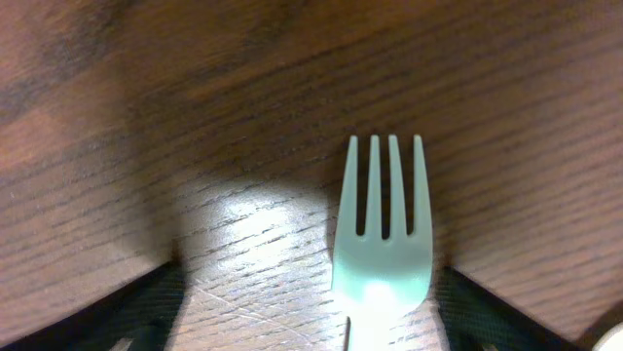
How far left or right should I steer the arm to line up with the white plastic fork at 382,267? Use a full sentence.

Seen from the wrist camera, the white plastic fork at 382,267 is offset from the fingertips by 0.7 in right.

Do the fingers need to come up or go down in the wrist cam's view to aim at the white plastic fork at 382,267? Use a full sentence.

To face the white plastic fork at 382,267 head-on, the arm should shift in its camera frame up.

